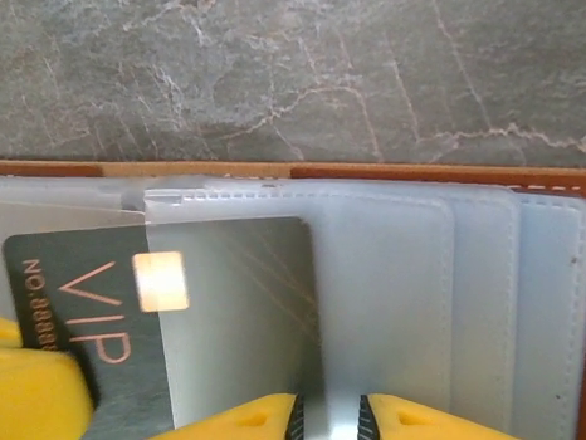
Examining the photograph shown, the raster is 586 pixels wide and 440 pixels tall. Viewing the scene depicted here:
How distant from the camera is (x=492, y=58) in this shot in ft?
0.230

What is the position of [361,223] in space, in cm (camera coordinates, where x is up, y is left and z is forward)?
(-0.1, -1.1, 7.9)

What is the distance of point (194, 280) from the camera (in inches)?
3.40

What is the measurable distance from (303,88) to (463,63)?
0.088 feet

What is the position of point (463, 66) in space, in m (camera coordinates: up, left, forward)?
(0.023, -0.026, 0.072)

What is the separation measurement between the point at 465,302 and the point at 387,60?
0.040m

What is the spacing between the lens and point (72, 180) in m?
0.105

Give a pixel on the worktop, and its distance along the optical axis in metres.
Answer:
[453, 44], 0.072 metres

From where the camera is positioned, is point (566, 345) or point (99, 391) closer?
point (566, 345)

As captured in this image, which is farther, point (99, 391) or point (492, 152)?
point (99, 391)

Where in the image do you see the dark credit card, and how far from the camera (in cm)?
[220, 291], 8.6 cm

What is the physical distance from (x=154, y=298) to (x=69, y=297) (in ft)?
0.050

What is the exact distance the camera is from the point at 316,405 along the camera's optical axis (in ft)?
0.298

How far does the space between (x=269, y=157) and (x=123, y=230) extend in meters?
0.028

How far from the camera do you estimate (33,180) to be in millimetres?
112

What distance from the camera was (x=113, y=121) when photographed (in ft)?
0.348

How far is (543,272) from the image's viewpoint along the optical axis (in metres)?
0.067

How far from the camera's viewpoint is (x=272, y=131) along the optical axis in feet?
0.295
